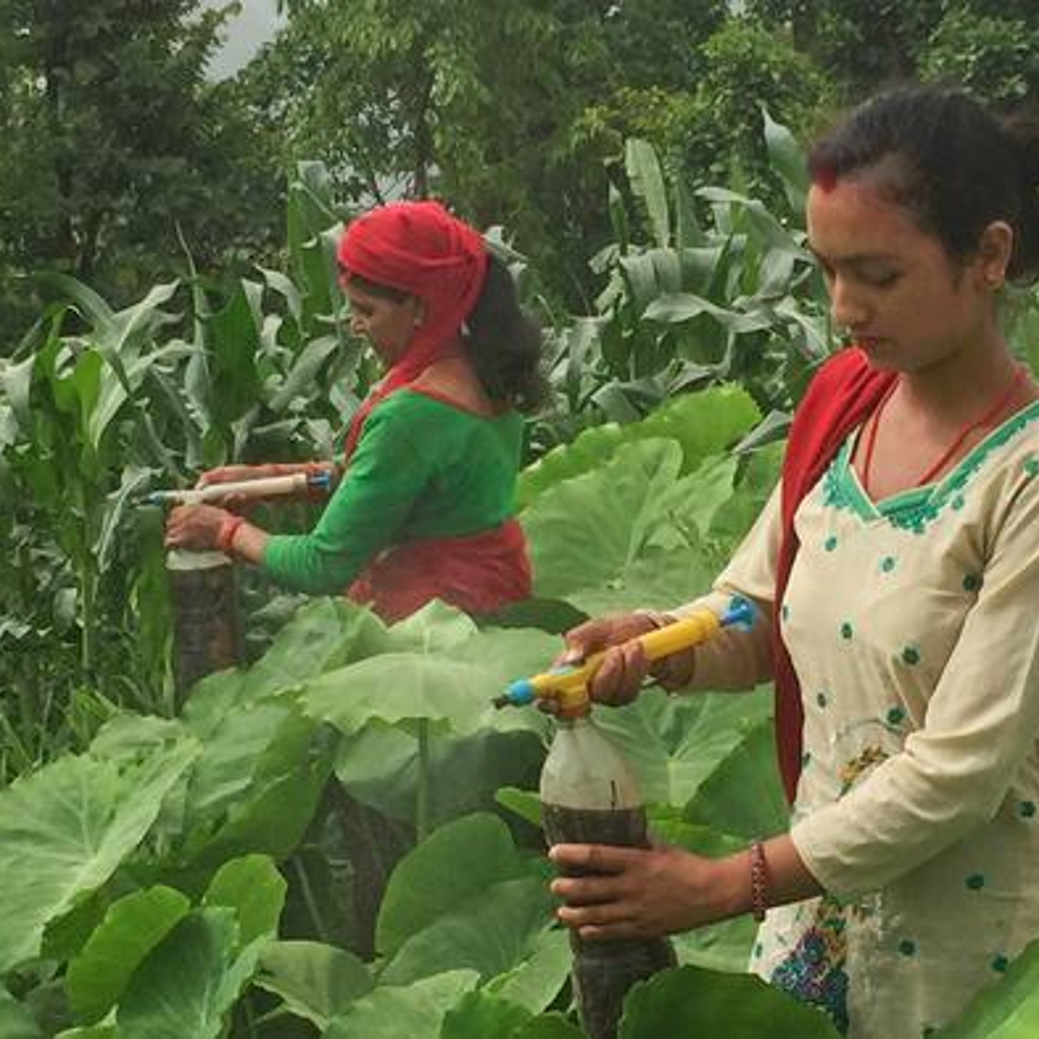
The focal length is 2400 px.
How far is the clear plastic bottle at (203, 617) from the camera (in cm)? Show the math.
Edge pixels: (171, 553), (181, 700)
Actual size ≈ 16.9 cm
Size in the image = sqrt((181 - 171)^2 + (700 - 553)^2) = 147 px
Distance = focal length * actual size / size in the image = 2400 * 16.9 / 147 = 275.9 cm
